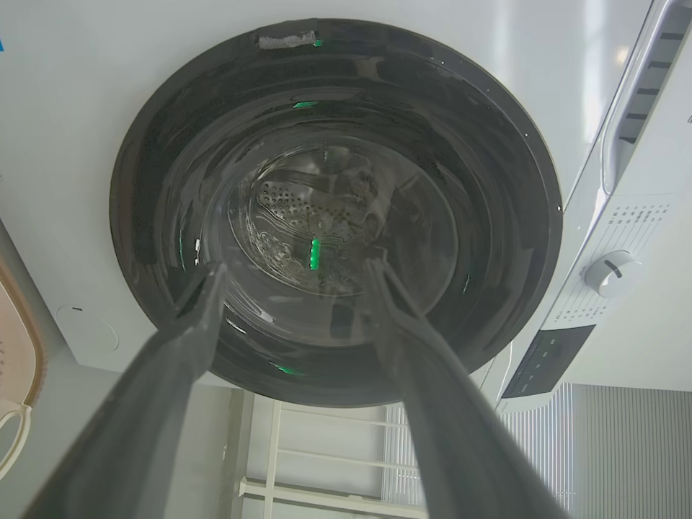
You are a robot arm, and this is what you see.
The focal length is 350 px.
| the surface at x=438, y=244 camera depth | 438 mm |
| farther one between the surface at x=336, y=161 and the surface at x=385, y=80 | the surface at x=336, y=161 |
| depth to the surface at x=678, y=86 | 344 mm |
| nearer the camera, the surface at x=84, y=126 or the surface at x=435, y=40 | the surface at x=435, y=40 |
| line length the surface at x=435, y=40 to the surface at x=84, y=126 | 381 mm |
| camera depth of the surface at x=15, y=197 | 421 mm |
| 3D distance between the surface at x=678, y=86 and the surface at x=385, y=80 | 280 mm |
